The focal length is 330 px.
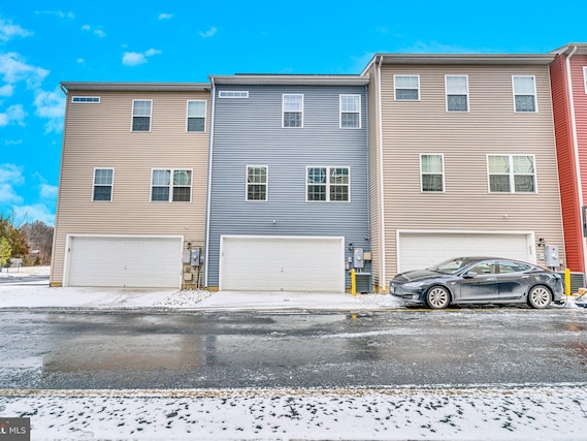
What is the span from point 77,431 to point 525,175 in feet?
49.0

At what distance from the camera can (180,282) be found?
44.1 feet

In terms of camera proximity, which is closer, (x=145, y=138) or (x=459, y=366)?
(x=459, y=366)

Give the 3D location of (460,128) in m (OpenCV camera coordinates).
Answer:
(6.44, -3.55, 12.94)

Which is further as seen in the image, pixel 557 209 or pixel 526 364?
pixel 557 209

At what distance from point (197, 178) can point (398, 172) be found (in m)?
8.11

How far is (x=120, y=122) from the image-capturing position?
46.5 ft

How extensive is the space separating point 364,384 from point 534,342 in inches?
147

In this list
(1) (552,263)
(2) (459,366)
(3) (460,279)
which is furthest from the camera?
(1) (552,263)

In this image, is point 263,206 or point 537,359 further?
point 263,206

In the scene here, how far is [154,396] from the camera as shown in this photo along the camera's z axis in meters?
3.30

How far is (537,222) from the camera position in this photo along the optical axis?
12462mm

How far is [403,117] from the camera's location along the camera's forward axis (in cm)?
1299

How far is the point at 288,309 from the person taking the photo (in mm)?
9296

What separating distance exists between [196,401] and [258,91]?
13.1 m

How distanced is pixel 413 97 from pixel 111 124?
12.5 meters

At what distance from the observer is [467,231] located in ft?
40.8

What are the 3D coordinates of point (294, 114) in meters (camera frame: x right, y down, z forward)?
(0.03, -4.47, 13.98)

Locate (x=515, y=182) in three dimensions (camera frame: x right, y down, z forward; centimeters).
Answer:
(837, -145, 1269)

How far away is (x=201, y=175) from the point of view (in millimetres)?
13906

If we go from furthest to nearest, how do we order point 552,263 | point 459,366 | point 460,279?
point 552,263 → point 460,279 → point 459,366

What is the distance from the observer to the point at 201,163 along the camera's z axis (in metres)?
13.9

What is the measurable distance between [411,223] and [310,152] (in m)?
4.89
